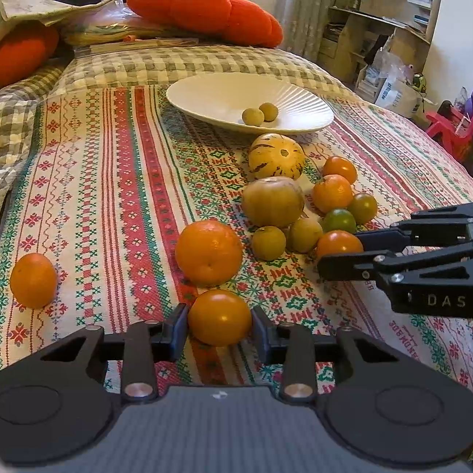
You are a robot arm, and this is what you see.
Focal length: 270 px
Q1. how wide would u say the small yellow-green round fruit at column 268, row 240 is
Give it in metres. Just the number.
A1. 0.025

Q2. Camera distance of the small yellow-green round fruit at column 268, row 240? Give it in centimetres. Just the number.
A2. 18.7

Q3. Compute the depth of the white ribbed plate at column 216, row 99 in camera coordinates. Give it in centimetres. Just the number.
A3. 33.6

